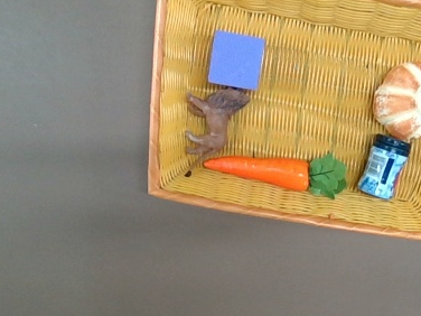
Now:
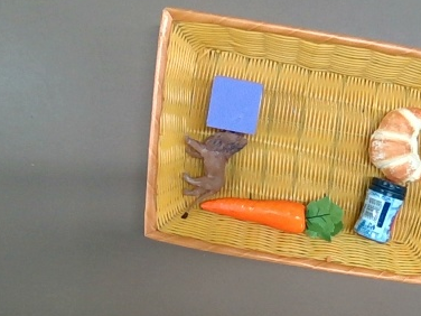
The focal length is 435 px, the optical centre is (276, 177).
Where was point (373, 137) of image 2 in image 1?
[377, 92]
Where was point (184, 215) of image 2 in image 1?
[187, 174]
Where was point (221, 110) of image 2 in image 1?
[222, 66]
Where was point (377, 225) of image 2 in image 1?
[381, 182]
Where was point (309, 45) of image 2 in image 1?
out of view
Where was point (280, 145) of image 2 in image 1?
[283, 102]
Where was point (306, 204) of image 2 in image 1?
[309, 162]
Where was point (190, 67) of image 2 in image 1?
[191, 23]
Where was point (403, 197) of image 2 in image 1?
[407, 154]
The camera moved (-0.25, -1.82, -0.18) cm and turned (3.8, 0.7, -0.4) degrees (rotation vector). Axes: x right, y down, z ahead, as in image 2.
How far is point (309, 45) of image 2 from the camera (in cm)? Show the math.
Match in image 1: out of view, so can't triangulate
Depth by eye ≈ 52.2 cm
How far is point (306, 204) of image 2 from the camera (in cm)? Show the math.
Match in image 1: (309, 162)
Lens distortion: small
Corrected for the turn = (309, 162) rotated by (-3.8, -0.7, 0.4) degrees = (304, 191)
Shift in y = 191 − 204 = -13 px
Pixels from centre = 191 − 177 = 14 px
Depth = (focal length × move down − pixels from centre × move ahead) ÷ shift = (435 × (-1.82) − 14 × (-0.18)) ÷ (-13) = (-791.7 − (-2.52)) ÷ (-13) = -789.18 ÷ (-13) = 60.7 cm
